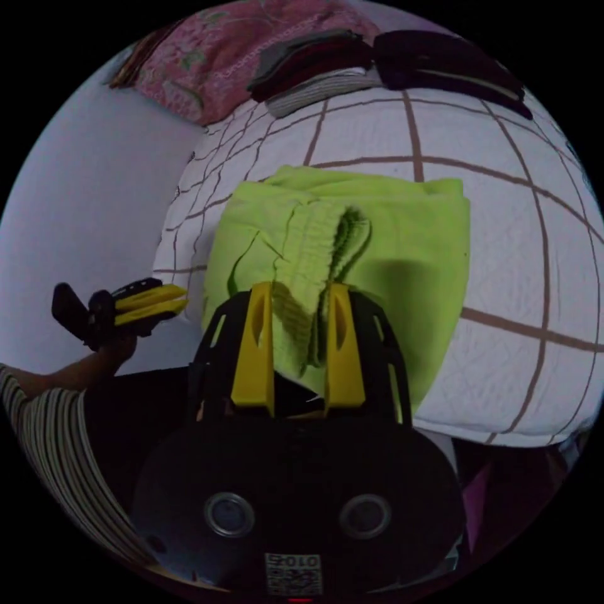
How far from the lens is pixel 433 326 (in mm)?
114

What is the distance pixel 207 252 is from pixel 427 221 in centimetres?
37.3

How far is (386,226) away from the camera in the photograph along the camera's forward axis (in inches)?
5.16

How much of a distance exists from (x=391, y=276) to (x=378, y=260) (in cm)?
1.7

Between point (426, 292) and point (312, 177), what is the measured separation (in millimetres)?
171

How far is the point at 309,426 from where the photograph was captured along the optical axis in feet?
0.158

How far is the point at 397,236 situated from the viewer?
128 millimetres

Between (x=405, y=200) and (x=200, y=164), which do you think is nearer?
(x=405, y=200)

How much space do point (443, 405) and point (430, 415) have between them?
0.015 metres

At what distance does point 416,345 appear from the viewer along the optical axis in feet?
0.395

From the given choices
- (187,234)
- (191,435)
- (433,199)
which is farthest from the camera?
(187,234)

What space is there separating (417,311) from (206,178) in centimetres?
62.8

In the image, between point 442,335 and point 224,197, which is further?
point 224,197

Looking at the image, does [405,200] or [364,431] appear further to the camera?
[405,200]

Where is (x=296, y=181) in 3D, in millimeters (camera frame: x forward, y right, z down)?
(181, -4, -152)

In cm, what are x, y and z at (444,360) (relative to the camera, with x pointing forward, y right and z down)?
(11.6, 12.3, 4.4)

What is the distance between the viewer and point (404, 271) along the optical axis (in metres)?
0.126

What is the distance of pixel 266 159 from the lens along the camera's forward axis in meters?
0.259

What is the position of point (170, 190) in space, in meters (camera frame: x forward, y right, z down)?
(0.493, -0.509, -0.462)

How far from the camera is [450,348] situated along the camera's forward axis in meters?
0.115

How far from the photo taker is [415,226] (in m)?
0.119

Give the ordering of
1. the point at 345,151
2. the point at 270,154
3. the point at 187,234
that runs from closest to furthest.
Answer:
the point at 345,151 < the point at 270,154 < the point at 187,234
